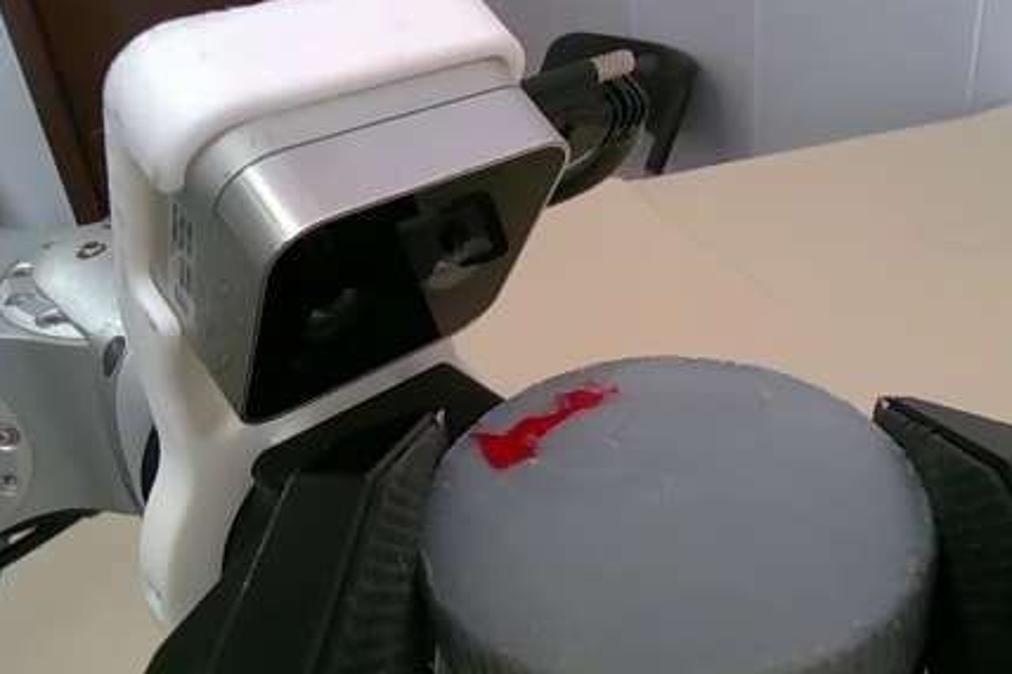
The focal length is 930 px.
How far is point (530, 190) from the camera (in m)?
0.108
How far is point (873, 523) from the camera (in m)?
0.082
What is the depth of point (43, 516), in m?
0.196
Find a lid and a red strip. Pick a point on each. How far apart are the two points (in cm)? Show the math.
Lid: pixel (679, 549), depth ≈ 7.9 cm
Red strip: pixel (516, 445), depth ≈ 9.5 cm
Offset across the image ≈ 1.7 cm
Depth offset = 9.5 − 7.9 = 1.6 cm
Straight-line distance = √(offset across the image² + depth offset²) = √(1.7² + 1.6²) = 2.3 cm
